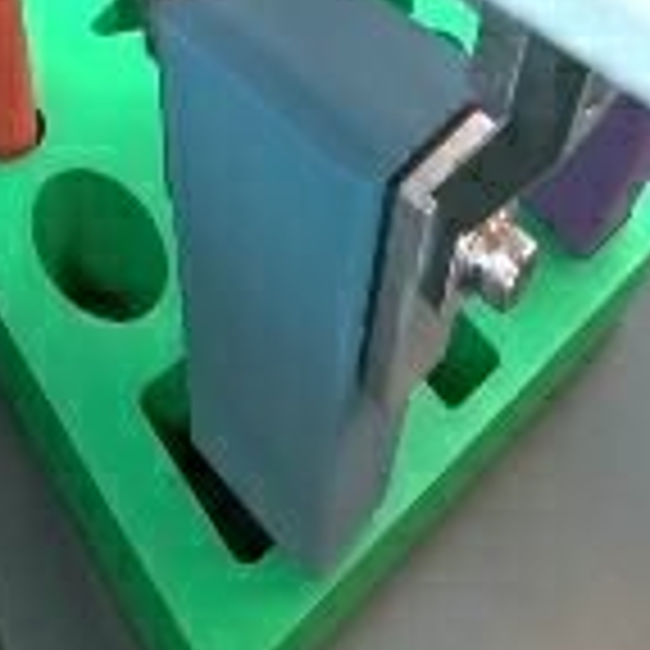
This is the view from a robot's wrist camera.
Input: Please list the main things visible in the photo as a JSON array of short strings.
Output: ["green board with cut-out holes", "blue block", "metal gripper part", "shiny metal screw", "purple object", "red-orange object", "grey surface"]
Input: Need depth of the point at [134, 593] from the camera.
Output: 20.4 centimetres.
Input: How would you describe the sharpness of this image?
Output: The image is somewhat soft and blurry, with little fine detail.
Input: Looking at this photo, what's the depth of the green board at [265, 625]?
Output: 18.1 centimetres.
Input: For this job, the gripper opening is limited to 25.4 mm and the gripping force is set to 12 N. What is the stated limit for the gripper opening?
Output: 25.4 mm
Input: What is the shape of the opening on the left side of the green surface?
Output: Round or oval
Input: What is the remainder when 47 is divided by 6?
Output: The remainder is 5, because 6 multiplied by 7 is 42 and 47 minus 42 is 5.
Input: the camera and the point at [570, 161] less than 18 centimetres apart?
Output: No.
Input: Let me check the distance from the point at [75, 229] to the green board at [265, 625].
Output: 13.9 centimetres.
